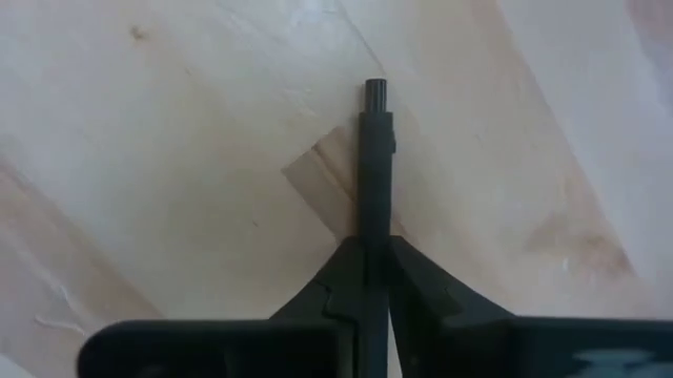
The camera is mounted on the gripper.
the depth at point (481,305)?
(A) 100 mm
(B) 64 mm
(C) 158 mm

B

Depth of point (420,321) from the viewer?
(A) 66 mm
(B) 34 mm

A

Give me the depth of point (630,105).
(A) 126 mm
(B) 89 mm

A

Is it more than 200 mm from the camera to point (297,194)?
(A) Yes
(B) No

B

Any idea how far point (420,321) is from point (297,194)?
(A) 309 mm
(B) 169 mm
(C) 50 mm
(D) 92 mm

C

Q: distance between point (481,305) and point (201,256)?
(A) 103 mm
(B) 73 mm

B

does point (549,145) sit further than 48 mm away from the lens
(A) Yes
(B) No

A

